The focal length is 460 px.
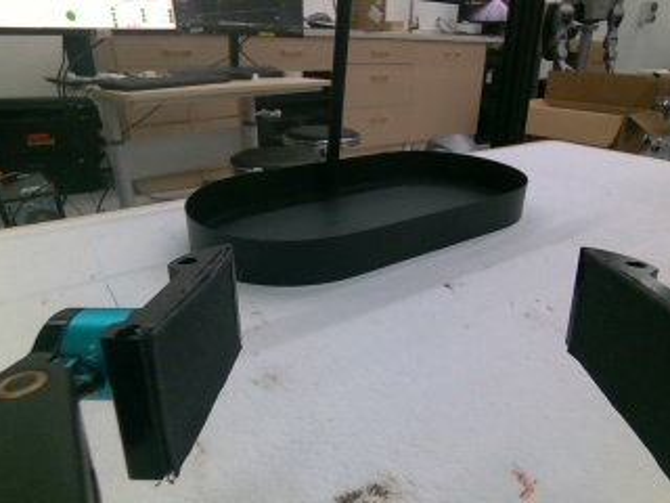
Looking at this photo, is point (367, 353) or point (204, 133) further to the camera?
point (204, 133)

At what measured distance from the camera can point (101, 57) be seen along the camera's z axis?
90.07 inches

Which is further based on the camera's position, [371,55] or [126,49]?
[371,55]

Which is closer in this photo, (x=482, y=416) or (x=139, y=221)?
(x=482, y=416)

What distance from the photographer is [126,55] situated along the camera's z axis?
2.271 metres

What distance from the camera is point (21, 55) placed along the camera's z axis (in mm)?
2604

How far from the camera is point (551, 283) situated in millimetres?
281

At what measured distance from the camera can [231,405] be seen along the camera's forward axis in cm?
19.2

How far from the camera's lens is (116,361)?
67 mm

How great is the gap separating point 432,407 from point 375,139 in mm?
2624

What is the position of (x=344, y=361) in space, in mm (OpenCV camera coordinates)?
(5, 52, 217)

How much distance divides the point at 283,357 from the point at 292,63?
222.4 centimetres

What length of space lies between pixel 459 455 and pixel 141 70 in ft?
8.445

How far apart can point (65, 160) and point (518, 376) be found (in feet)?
9.199

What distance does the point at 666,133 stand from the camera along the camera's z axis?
175.7cm

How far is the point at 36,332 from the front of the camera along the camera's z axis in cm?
24.4

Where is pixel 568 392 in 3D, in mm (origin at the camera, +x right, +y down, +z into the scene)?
(103, 62, 194)

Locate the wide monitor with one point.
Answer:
(74, 13)
